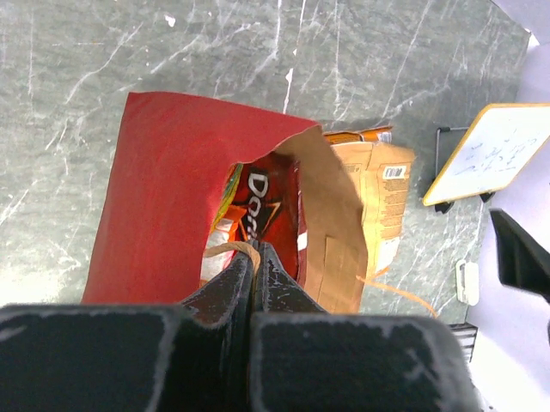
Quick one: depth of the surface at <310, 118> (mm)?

~530 millimeters

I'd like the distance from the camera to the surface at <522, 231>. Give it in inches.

~12.6 inches

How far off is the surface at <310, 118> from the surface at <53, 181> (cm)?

~36.1 centimeters

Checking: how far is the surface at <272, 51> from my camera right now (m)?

~0.483 meters

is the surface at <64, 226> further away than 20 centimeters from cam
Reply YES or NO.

YES

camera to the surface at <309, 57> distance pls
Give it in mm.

~512 millimeters

